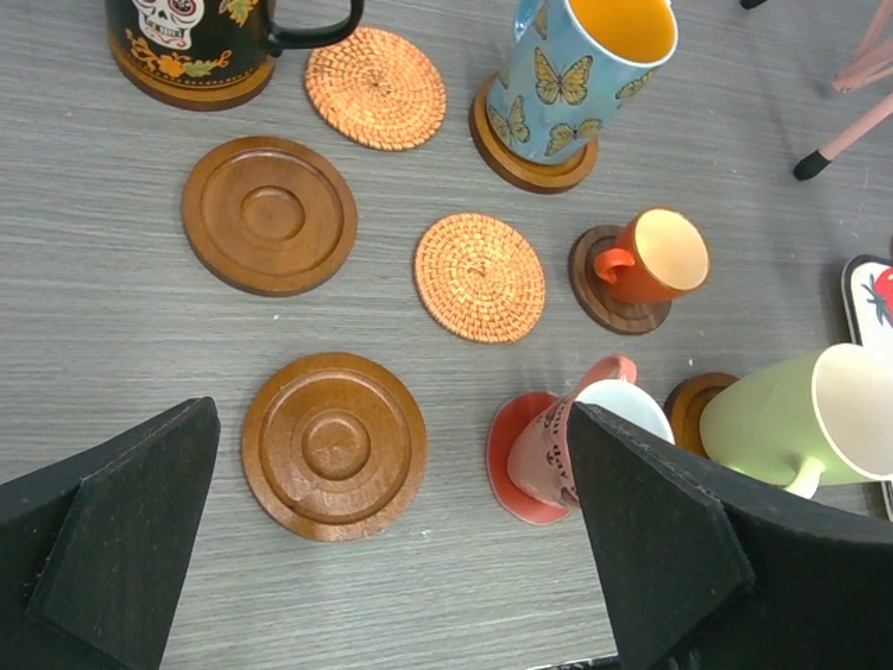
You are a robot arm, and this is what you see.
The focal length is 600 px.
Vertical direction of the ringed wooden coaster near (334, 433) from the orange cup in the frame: down
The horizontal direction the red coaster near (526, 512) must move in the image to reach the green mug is right.
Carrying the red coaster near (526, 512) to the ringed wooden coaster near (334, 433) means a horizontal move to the left in the frame.
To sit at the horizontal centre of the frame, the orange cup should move left.
